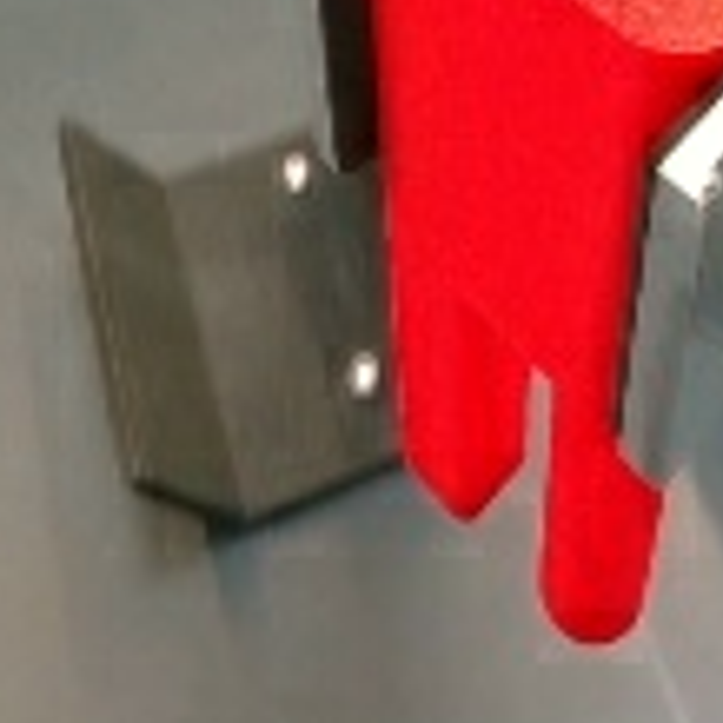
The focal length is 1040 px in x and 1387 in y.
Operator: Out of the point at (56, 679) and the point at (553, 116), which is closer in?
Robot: The point at (553, 116).
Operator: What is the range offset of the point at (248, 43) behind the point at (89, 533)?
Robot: Around 0.111 metres.
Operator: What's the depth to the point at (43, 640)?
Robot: Around 0.309 metres.
